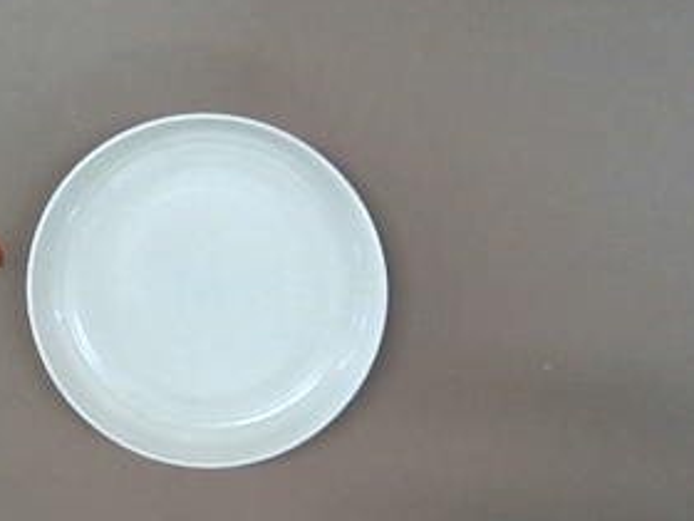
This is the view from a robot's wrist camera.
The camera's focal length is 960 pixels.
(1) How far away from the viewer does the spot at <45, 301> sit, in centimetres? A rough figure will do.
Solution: ~53 cm
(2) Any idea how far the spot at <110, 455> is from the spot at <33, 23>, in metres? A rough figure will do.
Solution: ~0.25 m
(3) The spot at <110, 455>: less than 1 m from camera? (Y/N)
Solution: Y
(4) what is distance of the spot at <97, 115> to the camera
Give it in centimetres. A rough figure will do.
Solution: ~53 cm
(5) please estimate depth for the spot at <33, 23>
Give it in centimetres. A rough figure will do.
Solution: ~52 cm
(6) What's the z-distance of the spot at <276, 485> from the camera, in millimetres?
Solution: ~567 mm
